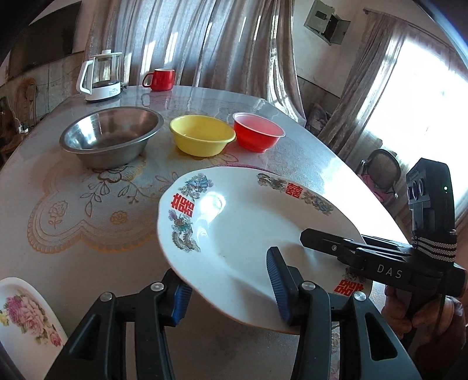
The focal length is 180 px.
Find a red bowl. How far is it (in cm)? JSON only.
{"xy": [257, 131], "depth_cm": 30.7}
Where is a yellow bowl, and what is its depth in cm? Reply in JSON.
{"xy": [202, 134], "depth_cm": 33.1}
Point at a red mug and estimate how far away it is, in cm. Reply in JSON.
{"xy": [159, 78], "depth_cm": 49.9}
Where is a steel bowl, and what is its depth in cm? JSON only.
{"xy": [111, 134], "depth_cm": 24.5}
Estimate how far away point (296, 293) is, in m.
0.07
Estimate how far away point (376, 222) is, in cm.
33.3
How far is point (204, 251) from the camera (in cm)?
12.7
